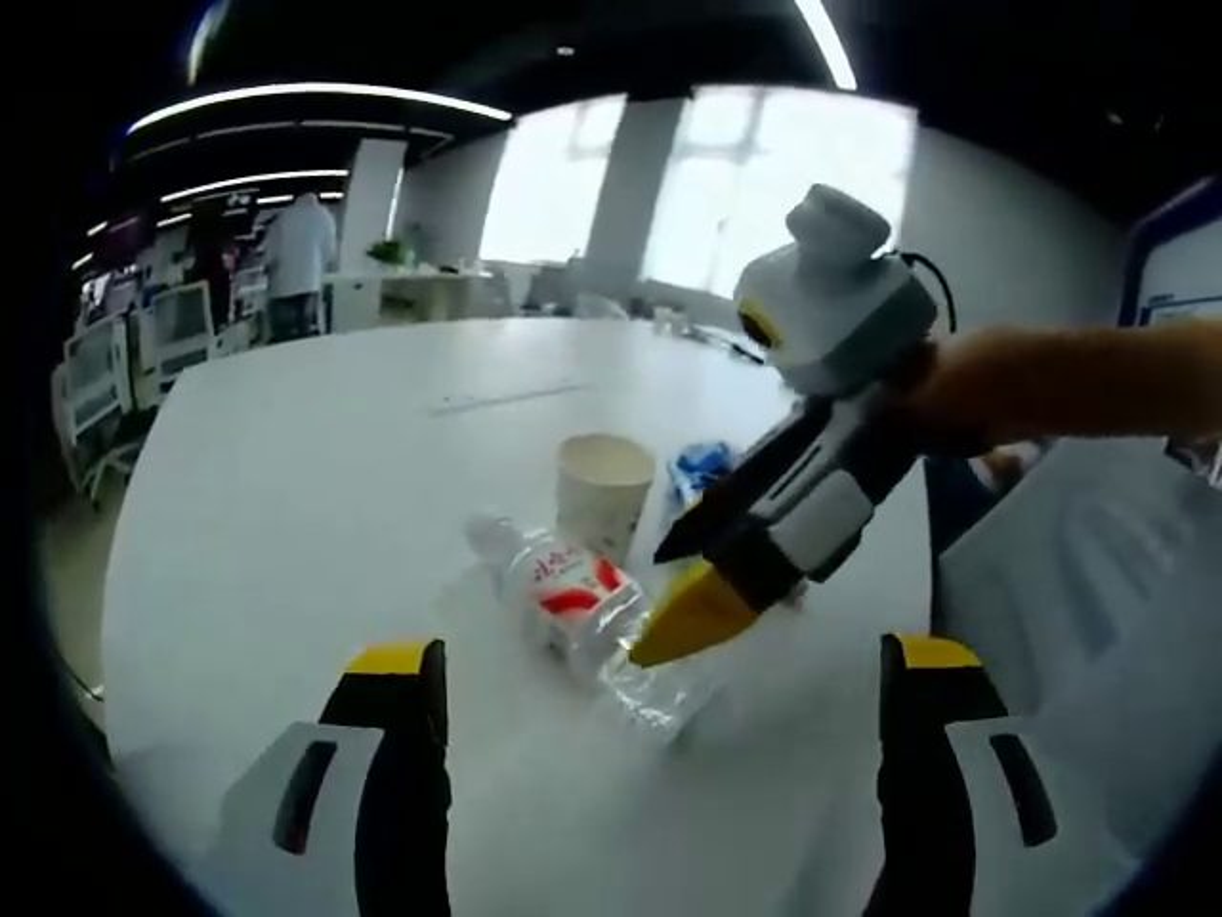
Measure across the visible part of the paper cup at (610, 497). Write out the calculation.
True size ≈ 5.6 cm
Opposite edges: (557, 480), (643, 508)
Size in pixels = √((643 - 557)² + (508 - 480)²) = 90 px
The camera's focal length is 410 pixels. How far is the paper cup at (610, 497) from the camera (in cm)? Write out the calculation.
Distance = focal length · true size / size in pixels = 410 · 5.6 / 90 = 25.5 cm
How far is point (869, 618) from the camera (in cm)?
28.9
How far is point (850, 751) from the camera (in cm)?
17.6
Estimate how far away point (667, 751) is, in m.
0.170
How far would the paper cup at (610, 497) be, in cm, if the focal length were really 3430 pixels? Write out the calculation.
Distance = focal length · true size / size in pixels = 3430 · 5.6 / 90 = 213.4 cm
